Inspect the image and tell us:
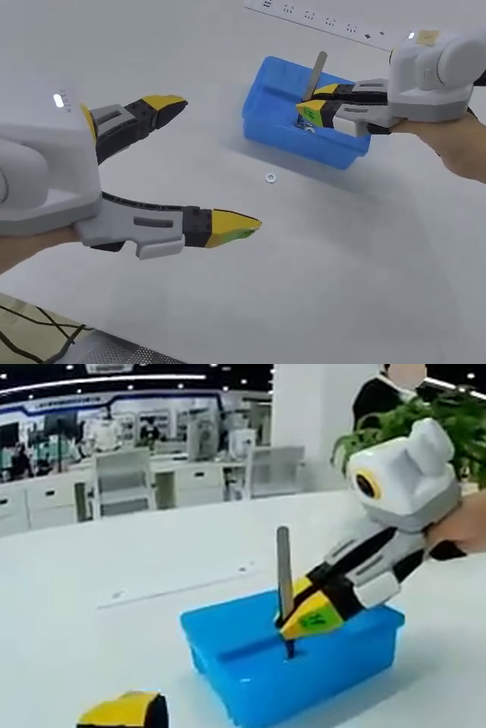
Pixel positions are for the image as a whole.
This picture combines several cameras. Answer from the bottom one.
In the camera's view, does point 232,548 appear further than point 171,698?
Yes

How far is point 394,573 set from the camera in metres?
0.24

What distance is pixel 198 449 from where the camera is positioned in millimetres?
3394

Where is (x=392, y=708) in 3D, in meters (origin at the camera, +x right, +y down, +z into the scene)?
(0.108, 0.129, 0.238)

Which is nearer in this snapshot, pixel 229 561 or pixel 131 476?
pixel 229 561

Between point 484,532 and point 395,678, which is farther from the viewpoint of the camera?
point 395,678

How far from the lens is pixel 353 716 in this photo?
23.8 cm

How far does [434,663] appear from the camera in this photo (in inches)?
11.11

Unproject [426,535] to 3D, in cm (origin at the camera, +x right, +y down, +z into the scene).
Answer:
(14.1, -0.9, 25.0)

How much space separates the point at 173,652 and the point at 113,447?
540.5 centimetres

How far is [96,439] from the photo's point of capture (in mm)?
5019

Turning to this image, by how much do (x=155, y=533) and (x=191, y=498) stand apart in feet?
6.43

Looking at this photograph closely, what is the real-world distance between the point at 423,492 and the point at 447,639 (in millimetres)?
181

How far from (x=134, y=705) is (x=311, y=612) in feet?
0.59

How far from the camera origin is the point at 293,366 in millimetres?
3399

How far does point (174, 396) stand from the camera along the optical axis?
592.2 centimetres

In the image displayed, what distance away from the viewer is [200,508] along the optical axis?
3.573 feet

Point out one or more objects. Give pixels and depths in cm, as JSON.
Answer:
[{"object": "container", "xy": [301, 665], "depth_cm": 23.9}]
